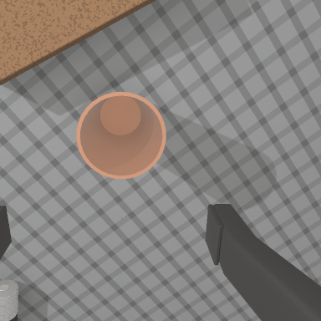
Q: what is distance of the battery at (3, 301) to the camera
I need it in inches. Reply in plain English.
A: The battery at (3, 301) has a depth from the camera of 14.4 in.
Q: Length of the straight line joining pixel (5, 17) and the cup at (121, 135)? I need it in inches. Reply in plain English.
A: Between pixel (5, 17) and the cup at (121, 135), the distance is 6.1 in.
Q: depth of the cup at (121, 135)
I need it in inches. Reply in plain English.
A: The cup at (121, 135) sits 13.7 in from the camera.
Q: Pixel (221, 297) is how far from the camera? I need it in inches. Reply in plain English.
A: Pixel (221, 297) appears at a camera distance of 17.5 in.
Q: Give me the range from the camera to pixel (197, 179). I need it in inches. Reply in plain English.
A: From the lens, pixel (197, 179) is about 15.0 in away.
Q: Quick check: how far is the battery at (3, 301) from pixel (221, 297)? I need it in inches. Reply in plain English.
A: Between the battery at (3, 301) and pixel (221, 297), the distance is 11.1 in.
